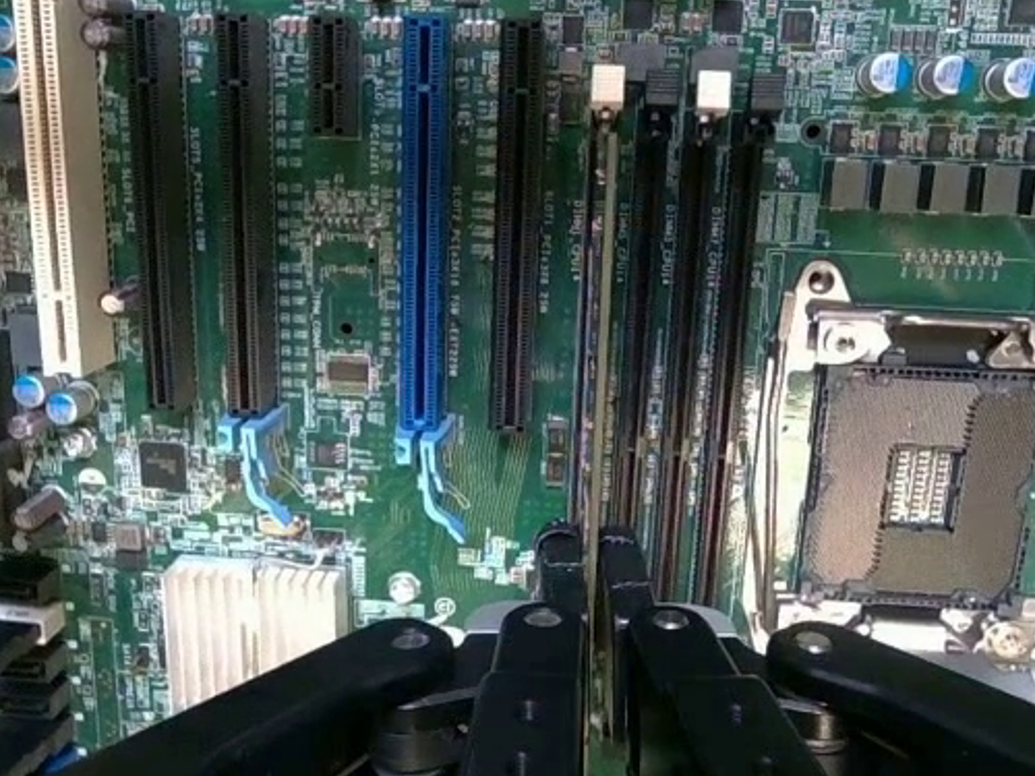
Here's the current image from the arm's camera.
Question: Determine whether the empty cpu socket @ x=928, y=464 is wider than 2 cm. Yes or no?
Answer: yes

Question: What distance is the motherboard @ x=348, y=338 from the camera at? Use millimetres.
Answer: Estimated at 192 mm.

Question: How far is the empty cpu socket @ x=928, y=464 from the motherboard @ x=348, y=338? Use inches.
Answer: My estimate is 5.4 in.

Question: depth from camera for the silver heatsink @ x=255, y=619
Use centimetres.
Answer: Estimated at 19.9 cm.

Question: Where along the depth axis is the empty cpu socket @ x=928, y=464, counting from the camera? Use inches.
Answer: Somewhere near 7.3 in.

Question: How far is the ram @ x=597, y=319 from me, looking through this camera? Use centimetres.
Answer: It's roughly 18.4 cm from the lens.

